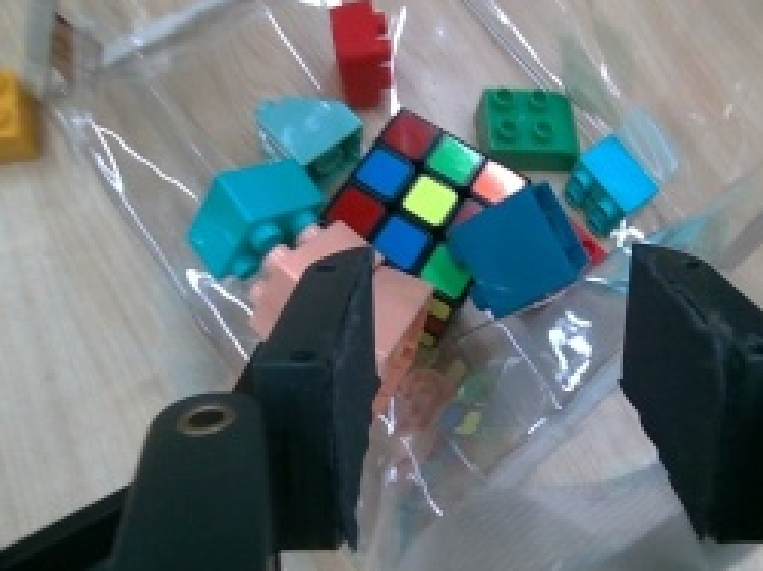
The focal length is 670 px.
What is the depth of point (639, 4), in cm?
35.9
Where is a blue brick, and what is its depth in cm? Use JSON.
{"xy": [260, 203], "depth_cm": 19.9}
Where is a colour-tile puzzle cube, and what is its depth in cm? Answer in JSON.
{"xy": [422, 181], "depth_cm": 22.8}
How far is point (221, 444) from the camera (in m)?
0.064
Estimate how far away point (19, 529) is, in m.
0.218
